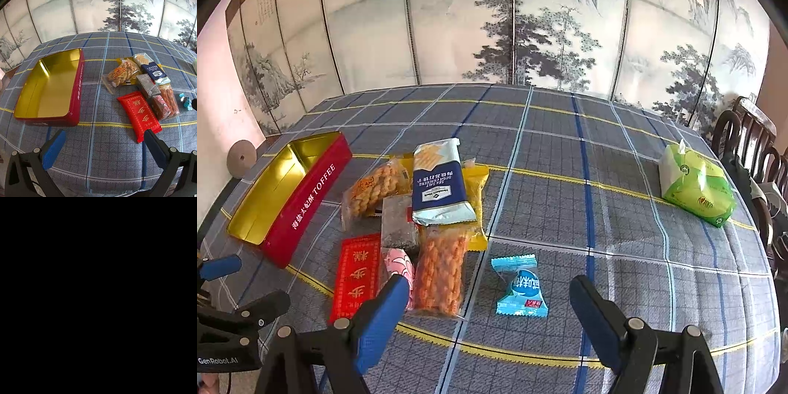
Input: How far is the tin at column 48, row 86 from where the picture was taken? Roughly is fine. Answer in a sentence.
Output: From the lens, the tin at column 48, row 86 is about 10 inches away.
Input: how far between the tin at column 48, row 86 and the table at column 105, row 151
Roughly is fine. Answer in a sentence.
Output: A string stretched from the tin at column 48, row 86 to the table at column 105, row 151 would measure 10 inches.
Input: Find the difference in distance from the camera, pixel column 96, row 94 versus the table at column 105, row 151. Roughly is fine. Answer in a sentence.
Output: The depth of pixel column 96, row 94 exceeds that of the table at column 105, row 151 by 3 inches.
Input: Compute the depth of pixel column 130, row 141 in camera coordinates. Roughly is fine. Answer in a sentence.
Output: Seen from the camera, pixel column 130, row 141 lies at a depth of 6 inches.
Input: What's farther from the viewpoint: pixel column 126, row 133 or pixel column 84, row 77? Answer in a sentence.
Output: Between pixel column 126, row 133 and pixel column 84, row 77, the one lying at greater depth is pixel column 84, row 77.
